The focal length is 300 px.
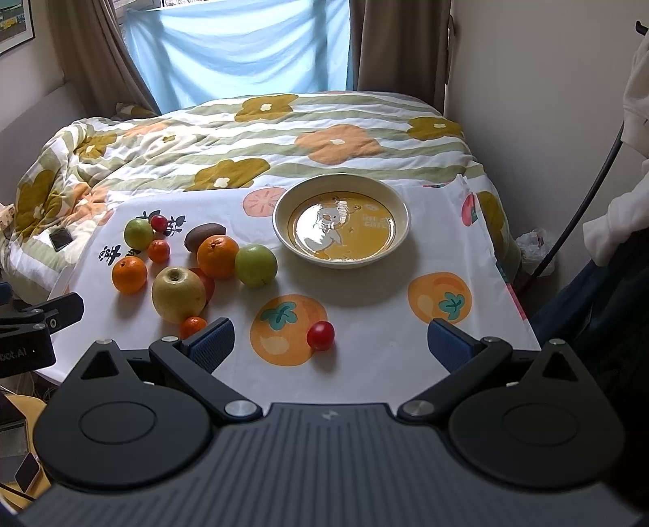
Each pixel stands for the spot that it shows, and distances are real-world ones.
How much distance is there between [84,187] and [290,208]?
1.031m

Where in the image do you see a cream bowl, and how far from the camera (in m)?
[400, 211], 0.449 m

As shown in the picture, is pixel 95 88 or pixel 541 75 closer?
pixel 541 75

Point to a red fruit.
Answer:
(207, 281)

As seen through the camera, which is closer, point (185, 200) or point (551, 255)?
point (185, 200)

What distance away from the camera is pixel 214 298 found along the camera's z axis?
0.380m

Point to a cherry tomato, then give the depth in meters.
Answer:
[321, 335], 0.322 meters

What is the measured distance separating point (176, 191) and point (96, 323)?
635mm

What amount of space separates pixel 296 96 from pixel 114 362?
1401 millimetres

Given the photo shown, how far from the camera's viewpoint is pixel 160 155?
1.023m

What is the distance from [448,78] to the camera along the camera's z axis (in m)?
1.292

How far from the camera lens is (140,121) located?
4.220ft

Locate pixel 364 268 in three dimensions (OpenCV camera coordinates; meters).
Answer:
(0.048, 0.024, 0.408)

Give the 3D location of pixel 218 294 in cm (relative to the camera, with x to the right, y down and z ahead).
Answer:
(-14.7, 5.9, 38.4)

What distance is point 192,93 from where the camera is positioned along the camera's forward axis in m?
1.503

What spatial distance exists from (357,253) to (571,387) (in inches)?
14.62

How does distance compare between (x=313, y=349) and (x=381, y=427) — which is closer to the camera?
(x=381, y=427)

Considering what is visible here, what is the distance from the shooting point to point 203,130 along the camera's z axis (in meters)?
1.140

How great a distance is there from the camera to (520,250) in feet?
2.579

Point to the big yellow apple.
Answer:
(179, 294)

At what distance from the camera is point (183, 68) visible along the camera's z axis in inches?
54.35
